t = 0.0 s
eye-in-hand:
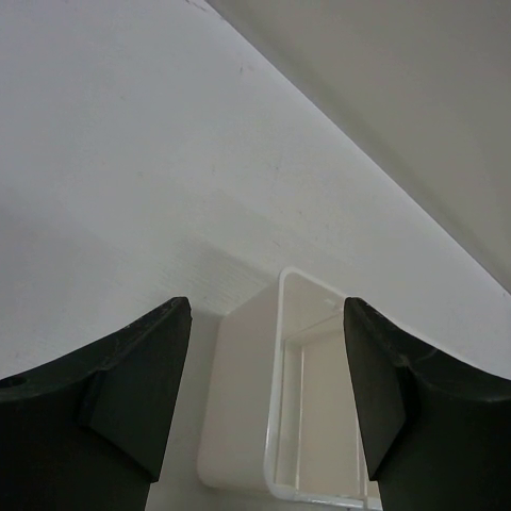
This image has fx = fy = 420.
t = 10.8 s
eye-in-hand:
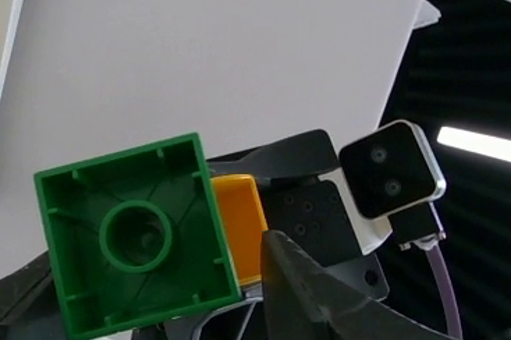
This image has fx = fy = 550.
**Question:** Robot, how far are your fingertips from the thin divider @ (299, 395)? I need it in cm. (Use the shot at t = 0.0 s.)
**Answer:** 23.9

